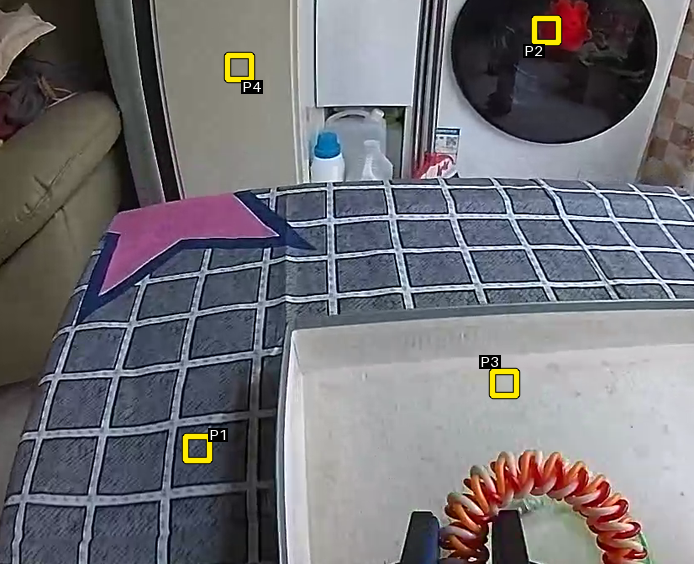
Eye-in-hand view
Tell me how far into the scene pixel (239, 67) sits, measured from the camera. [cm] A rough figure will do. In camera coordinates, pixel (239, 67) has a depth of 89 cm.
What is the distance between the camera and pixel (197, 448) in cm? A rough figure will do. Seen from the camera, pixel (197, 448) lies at a depth of 23 cm.
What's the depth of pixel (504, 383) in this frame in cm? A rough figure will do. From where the picture was taken, pixel (504, 383) is about 24 cm away.
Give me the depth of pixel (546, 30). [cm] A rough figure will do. Looking through the camera, pixel (546, 30) is about 103 cm away.
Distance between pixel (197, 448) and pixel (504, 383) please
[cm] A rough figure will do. A straight line from pixel (197, 448) to pixel (504, 383) would be 15 cm long.
